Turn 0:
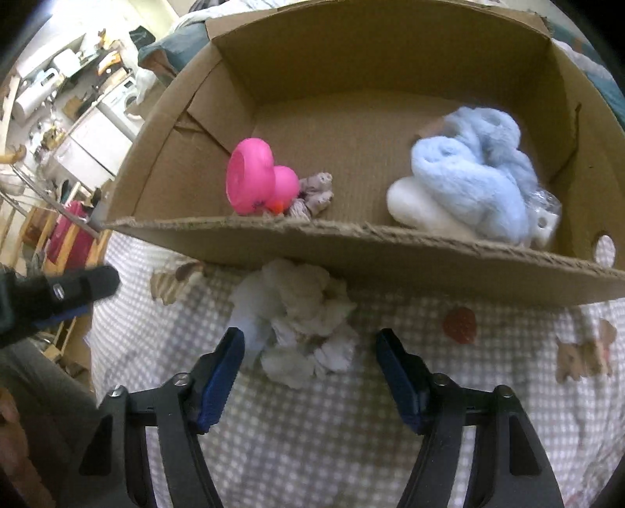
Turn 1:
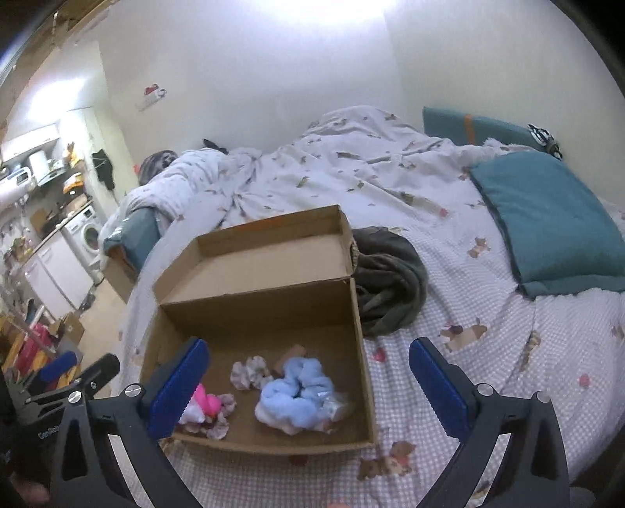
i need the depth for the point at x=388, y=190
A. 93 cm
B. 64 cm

B. 64 cm

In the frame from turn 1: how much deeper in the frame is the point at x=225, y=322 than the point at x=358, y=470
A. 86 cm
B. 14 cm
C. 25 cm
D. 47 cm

B. 14 cm

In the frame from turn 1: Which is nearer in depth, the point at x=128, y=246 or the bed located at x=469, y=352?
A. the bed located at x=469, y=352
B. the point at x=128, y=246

A. the bed located at x=469, y=352

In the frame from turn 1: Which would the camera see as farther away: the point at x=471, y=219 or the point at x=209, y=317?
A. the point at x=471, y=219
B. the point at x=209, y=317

A. the point at x=471, y=219

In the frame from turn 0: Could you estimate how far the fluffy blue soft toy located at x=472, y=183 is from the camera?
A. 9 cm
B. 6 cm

A. 9 cm

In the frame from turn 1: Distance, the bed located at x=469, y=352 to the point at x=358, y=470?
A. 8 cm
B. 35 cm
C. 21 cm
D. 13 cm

C. 21 cm

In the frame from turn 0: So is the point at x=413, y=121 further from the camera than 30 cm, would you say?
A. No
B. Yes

A. No

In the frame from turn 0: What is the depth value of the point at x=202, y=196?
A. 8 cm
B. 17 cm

B. 17 cm

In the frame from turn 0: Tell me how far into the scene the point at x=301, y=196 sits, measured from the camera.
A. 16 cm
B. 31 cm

A. 16 cm

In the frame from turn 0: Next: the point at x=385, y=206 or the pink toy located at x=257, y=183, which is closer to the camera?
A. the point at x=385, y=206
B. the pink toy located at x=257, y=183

B. the pink toy located at x=257, y=183

